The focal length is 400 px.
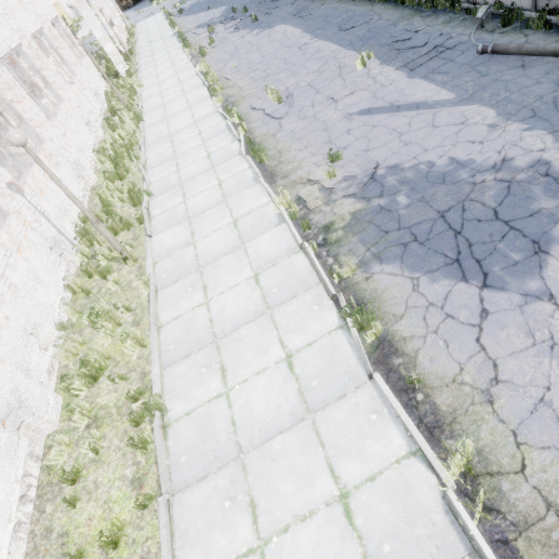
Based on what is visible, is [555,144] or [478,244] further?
[555,144]

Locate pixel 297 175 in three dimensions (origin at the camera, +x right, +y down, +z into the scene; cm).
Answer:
(44, -251, 931)

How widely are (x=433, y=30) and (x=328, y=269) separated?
34.2 feet

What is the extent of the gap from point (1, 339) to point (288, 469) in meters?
5.22

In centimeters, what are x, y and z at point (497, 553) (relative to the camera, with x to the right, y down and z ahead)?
(201, 247, 380)

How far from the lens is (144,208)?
10.9 metres

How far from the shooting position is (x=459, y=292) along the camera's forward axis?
560cm

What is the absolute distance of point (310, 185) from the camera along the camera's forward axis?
8761 millimetres

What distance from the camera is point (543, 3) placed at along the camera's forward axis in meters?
9.78

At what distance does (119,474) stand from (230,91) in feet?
44.4

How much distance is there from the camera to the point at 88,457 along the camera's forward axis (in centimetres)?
649

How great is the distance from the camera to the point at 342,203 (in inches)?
314

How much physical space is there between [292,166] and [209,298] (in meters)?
4.02

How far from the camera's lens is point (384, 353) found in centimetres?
551

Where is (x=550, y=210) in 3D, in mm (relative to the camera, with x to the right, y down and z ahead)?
(4267, -1086, 5800)

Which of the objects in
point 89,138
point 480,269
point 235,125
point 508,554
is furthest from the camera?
point 89,138

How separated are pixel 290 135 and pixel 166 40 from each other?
2303 centimetres

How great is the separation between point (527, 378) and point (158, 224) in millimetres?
8618

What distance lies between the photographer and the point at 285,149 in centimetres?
1038

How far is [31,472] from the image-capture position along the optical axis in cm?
656

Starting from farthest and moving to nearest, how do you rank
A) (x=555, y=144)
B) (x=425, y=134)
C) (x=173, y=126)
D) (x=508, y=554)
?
1. (x=173, y=126)
2. (x=425, y=134)
3. (x=555, y=144)
4. (x=508, y=554)

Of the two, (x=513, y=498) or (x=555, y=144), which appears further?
(x=555, y=144)

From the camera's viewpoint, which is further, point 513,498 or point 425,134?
point 425,134
